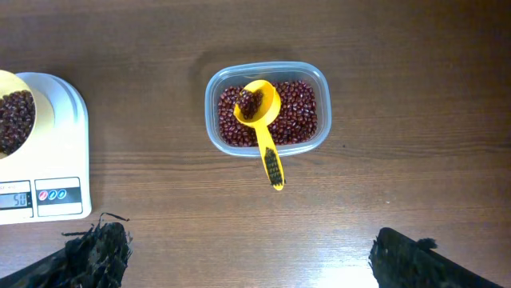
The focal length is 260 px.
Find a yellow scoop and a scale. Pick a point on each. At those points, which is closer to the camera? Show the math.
Yellow scoop: pixel (267, 113), depth ~ 33.0 cm
Scale: pixel (45, 193), depth ~ 37.9 cm
Comparison: 33.0 < 37.9
Closer: yellow scoop
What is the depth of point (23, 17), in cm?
43.3
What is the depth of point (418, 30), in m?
0.42
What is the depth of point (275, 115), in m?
0.34
